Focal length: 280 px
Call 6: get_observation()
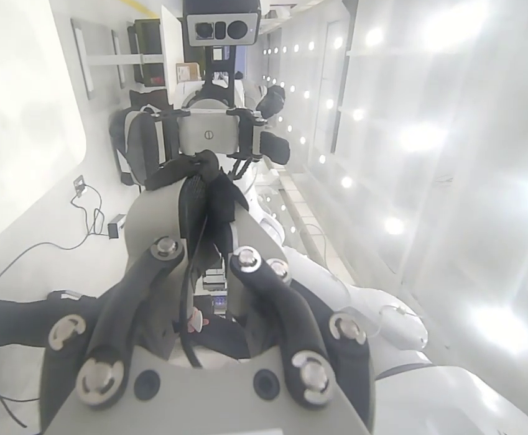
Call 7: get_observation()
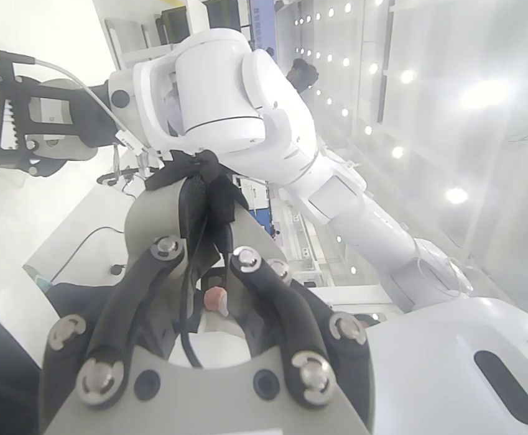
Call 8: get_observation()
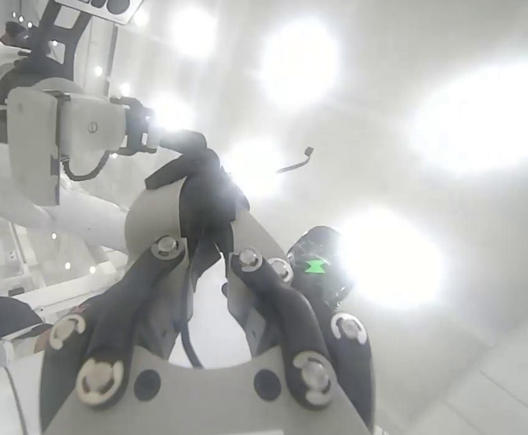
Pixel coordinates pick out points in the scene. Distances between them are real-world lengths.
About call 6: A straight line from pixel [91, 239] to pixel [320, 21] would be 21.0 feet long.
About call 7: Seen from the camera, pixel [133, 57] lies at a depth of 6.0 feet.
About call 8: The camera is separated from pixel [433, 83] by 13.8 feet.
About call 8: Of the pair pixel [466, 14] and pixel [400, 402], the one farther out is pixel [400, 402].
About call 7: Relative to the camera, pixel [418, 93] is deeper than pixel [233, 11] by 7.0 feet.
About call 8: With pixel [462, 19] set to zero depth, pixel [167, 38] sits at 2.5 feet.
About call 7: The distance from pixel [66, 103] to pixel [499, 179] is 16.8 feet.
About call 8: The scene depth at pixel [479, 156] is 14.2 feet.
